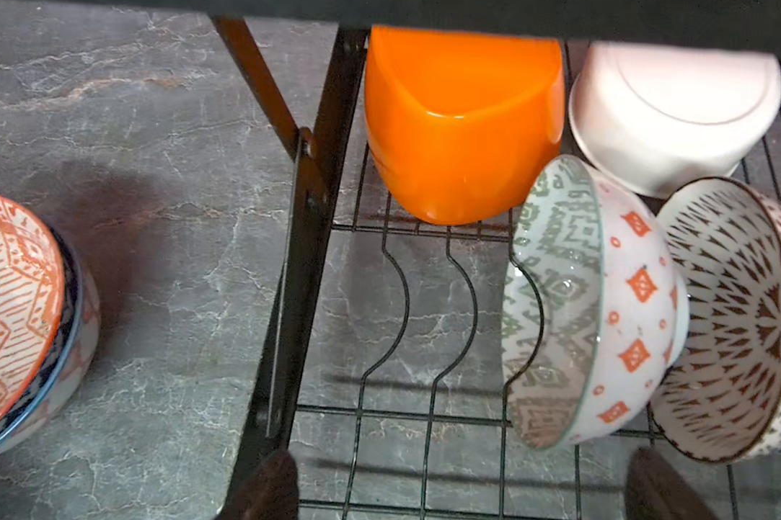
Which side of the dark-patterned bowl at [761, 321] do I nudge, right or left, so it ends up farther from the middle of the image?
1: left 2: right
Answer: 1
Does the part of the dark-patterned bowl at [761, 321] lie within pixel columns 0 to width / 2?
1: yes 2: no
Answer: 2
